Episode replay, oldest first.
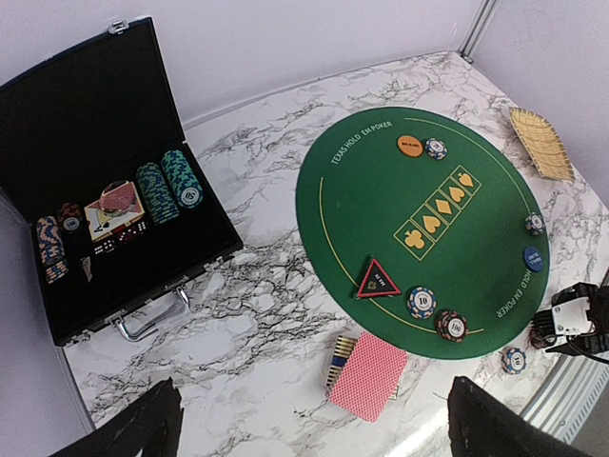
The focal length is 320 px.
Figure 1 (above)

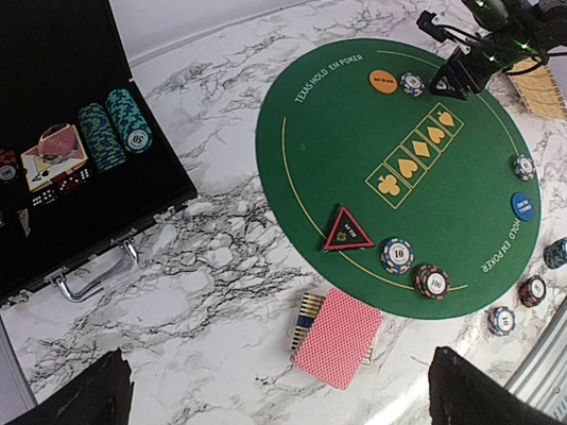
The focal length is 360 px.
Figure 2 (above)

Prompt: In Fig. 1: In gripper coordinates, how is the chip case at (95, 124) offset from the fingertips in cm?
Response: Left: 30 cm; up: 8 cm; forward: 32 cm.

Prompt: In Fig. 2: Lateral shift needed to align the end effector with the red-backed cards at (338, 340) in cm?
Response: Right: 6 cm.

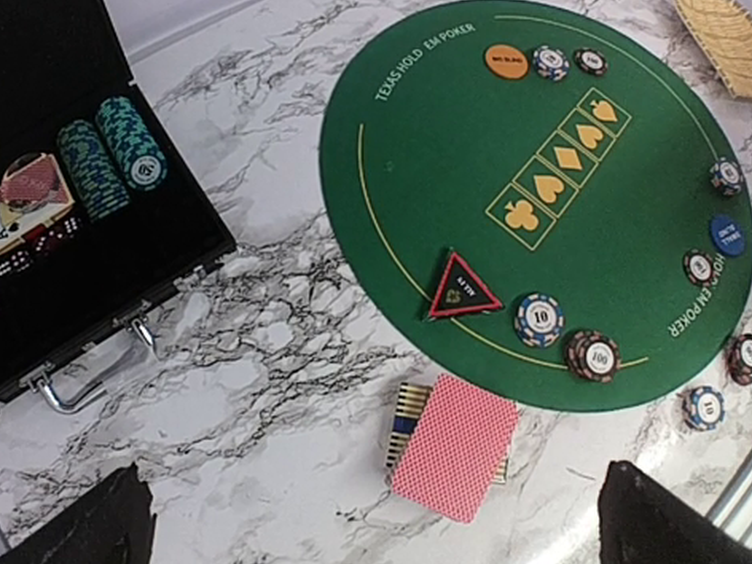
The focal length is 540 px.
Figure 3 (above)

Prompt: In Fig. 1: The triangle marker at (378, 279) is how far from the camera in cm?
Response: Approx. 42 cm.

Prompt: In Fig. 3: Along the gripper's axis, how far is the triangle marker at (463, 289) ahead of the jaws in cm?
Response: Approx. 31 cm.

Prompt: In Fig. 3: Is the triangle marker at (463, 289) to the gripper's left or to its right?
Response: Right.

